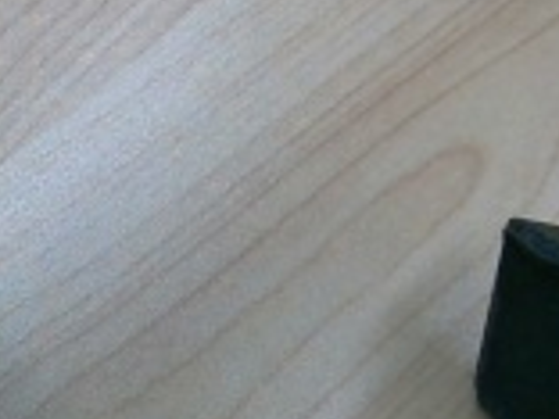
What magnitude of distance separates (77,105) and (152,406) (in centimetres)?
4.9

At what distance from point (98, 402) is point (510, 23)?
3.69 inches

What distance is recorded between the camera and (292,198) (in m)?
0.118

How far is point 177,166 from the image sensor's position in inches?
4.62

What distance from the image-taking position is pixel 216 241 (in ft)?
0.369

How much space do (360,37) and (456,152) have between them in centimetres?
2.5

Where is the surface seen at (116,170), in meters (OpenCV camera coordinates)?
(-0.025, -0.006, 0.115)

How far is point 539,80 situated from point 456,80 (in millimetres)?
13

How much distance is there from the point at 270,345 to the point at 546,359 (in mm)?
34

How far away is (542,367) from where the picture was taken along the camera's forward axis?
9.1 cm

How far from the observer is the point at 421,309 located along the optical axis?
114 mm

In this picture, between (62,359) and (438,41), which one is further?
(438,41)

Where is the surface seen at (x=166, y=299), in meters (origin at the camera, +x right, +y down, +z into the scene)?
(-0.016, 0.012, 0.107)

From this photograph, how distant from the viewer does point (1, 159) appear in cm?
11.2

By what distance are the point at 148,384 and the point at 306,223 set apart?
0.034 metres

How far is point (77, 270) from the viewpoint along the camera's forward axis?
4.18 inches

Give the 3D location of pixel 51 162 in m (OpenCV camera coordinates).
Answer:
(-0.034, -0.007, 0.114)

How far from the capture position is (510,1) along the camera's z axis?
0.476 ft

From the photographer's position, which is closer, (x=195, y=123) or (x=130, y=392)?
(x=130, y=392)

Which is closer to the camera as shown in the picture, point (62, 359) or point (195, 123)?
point (62, 359)

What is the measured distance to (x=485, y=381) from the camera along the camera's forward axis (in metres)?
0.108
